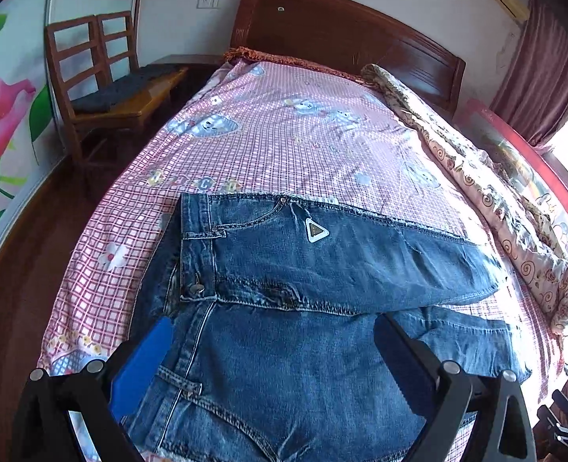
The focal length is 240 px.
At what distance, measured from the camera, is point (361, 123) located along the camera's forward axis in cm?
81.5

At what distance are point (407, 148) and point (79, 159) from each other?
1352 millimetres

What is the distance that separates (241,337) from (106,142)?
4.025 ft

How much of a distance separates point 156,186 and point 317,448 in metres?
0.444

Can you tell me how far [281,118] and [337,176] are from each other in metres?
0.287

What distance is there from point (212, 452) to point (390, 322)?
210 mm

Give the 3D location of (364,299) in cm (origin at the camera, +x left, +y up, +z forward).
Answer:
(-10.7, -8.9, 30.2)

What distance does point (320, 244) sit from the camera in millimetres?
363

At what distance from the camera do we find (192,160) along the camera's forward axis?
44.9 centimetres

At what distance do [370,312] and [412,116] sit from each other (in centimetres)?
107.3

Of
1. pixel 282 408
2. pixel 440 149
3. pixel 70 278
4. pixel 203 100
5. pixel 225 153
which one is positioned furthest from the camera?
pixel 440 149

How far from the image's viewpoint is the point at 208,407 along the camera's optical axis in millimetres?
179

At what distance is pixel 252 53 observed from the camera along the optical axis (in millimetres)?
1017

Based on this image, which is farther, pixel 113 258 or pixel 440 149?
pixel 440 149

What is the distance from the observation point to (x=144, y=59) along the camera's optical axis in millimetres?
1325

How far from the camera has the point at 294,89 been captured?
0.879 m

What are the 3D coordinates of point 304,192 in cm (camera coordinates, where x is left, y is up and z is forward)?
(-4.0, 7.2, 45.8)

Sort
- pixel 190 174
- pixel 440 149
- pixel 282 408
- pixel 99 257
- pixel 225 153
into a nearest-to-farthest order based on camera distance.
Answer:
pixel 282 408
pixel 99 257
pixel 190 174
pixel 225 153
pixel 440 149

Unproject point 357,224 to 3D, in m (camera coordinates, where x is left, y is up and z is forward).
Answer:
(-0.131, 0.012, 0.423)

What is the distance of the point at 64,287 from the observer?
0.698 ft

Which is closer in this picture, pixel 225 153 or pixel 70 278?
pixel 70 278

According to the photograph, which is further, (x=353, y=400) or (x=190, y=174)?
(x=190, y=174)

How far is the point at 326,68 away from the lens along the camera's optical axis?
1.117 meters
